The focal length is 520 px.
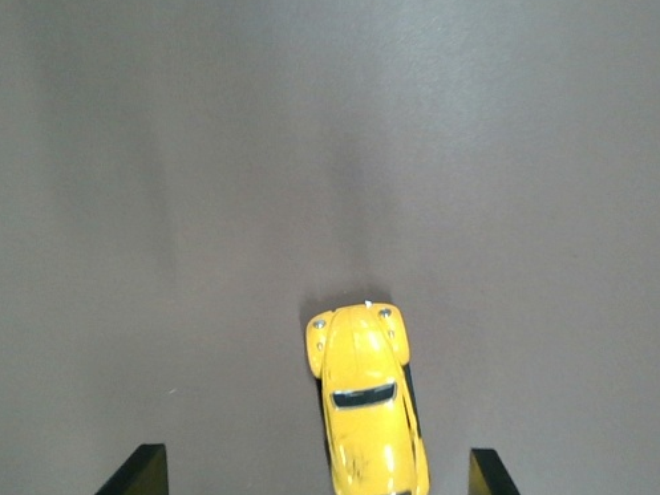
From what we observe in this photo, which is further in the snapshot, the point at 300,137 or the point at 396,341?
the point at 300,137

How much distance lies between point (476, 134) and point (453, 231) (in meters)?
0.049

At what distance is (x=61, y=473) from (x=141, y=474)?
0.172 meters

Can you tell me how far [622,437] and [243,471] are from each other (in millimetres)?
195

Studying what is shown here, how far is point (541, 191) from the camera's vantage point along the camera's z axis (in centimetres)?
25.0

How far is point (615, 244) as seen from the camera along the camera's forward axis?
248 millimetres

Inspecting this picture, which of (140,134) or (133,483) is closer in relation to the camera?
(133,483)

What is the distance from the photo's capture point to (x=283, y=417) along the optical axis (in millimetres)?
260

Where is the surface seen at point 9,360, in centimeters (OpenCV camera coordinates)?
(-16.4, 5.8, 26.7)

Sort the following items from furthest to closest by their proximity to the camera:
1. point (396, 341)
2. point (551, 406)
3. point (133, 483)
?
point (551, 406), point (396, 341), point (133, 483)

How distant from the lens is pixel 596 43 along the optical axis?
0.812ft

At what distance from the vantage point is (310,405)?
25.9 cm

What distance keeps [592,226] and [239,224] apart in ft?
0.576

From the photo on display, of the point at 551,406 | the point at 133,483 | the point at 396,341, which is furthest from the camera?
the point at 551,406

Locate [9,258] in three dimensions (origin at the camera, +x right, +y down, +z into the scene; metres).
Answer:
(-0.161, 0.006, 0.266)

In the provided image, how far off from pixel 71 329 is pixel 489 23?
259 millimetres

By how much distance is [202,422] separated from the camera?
26.2cm

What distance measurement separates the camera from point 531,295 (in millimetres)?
251

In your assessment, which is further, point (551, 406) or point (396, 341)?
point (551, 406)

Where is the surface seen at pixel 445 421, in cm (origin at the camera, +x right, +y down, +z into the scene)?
(5.9, 8.9, 25.5)

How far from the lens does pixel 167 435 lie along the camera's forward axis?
26.3cm

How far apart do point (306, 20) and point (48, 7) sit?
127 millimetres

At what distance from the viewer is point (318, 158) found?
0.842ft
